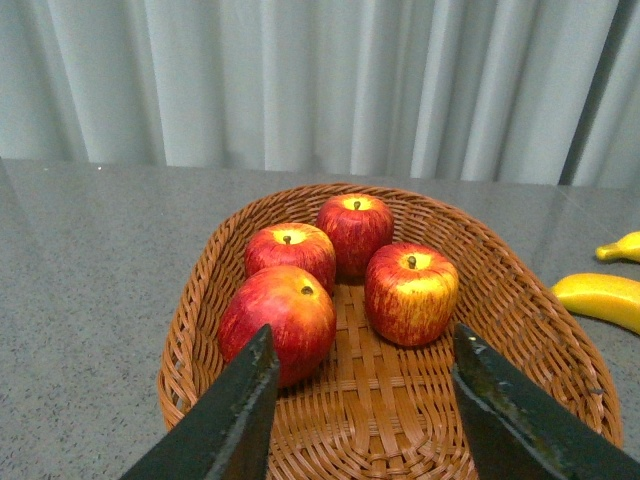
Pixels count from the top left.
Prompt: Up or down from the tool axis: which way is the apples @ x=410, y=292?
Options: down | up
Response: down

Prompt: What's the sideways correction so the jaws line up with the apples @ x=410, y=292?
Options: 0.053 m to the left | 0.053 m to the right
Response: 0.053 m to the right

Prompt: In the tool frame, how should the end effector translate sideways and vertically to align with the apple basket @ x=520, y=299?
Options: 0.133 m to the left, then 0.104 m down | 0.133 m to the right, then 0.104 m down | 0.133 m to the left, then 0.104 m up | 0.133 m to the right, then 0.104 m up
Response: 0.133 m to the right, then 0.104 m down

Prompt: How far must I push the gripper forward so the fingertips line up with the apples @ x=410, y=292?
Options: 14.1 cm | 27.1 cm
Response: 14.1 cm

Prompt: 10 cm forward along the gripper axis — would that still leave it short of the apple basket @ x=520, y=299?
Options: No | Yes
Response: Yes

